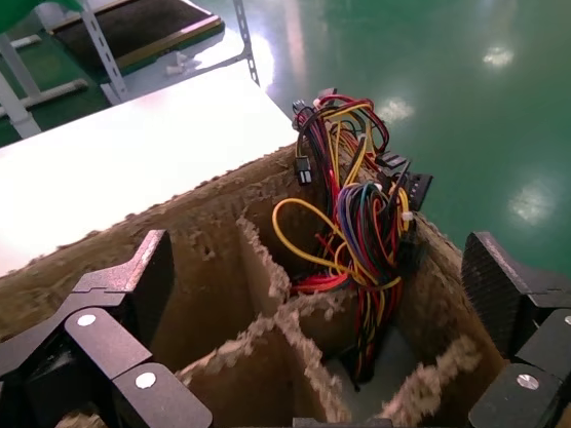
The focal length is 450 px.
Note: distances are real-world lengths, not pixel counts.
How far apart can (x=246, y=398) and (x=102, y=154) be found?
0.652 m

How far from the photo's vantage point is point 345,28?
2.324 metres

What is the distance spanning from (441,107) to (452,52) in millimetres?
428

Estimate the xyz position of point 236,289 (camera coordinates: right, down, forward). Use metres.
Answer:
(-0.042, 0.065, 0.382)

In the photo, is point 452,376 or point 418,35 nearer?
point 452,376

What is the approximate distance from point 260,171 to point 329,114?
0.065 m

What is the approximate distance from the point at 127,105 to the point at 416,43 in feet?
5.431

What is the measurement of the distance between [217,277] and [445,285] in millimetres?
181

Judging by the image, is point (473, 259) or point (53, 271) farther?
point (53, 271)

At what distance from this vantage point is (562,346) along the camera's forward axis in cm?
8.9

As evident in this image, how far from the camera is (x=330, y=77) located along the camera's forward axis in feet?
6.682

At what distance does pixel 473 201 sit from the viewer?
4.725 feet

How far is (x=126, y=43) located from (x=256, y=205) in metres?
1.434

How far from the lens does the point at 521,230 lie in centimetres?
134.1

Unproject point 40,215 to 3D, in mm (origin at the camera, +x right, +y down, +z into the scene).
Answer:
(-401, 2, 731)

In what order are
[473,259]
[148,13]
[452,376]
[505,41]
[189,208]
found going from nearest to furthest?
[473,259] → [452,376] → [189,208] → [148,13] → [505,41]

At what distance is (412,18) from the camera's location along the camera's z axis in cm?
231.3

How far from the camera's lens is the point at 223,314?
395mm

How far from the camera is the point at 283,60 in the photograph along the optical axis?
7.185 ft

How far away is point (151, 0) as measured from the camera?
1.763 meters

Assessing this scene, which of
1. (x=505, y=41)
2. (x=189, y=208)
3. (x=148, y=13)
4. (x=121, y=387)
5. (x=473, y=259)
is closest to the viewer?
(x=121, y=387)

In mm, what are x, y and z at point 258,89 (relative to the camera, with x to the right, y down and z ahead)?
(-55, -252, 912)

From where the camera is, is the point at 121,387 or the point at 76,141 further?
the point at 76,141
